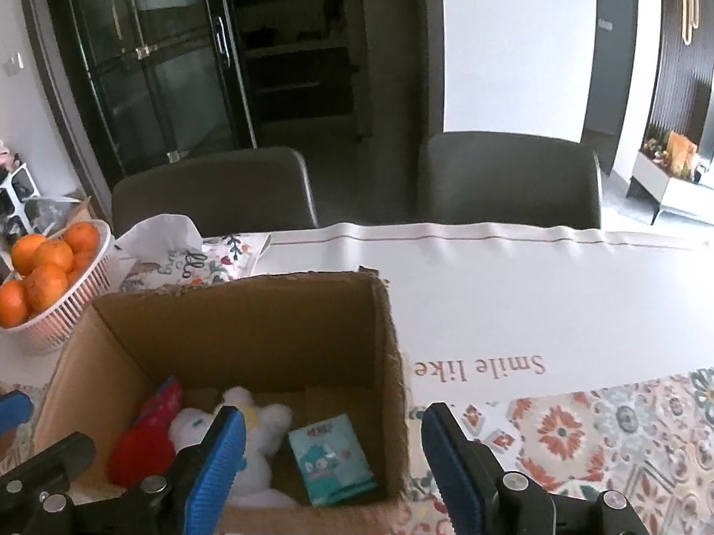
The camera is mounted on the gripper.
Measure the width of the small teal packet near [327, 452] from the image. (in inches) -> ~2 inches
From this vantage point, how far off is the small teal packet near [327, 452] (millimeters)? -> ~268 millimeters
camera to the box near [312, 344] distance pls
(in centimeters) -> ~28 centimeters
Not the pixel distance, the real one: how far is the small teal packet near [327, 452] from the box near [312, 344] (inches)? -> ~3 inches
